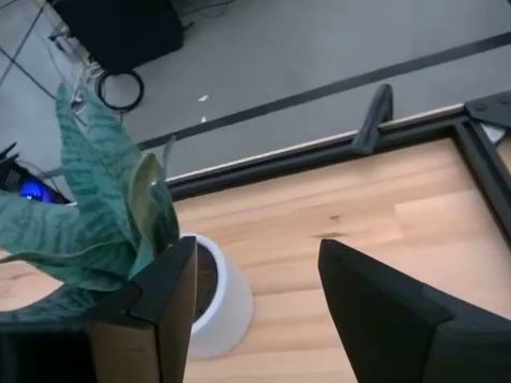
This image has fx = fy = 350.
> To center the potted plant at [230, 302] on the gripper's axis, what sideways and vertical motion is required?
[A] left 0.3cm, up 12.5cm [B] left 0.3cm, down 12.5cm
[B] left 0.3cm, down 12.5cm
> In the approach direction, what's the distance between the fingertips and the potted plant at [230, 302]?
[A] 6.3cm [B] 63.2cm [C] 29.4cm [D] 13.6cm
[D] 13.6cm
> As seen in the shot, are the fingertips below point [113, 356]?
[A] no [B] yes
[A] no
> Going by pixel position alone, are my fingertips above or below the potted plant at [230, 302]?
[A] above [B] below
[A] above
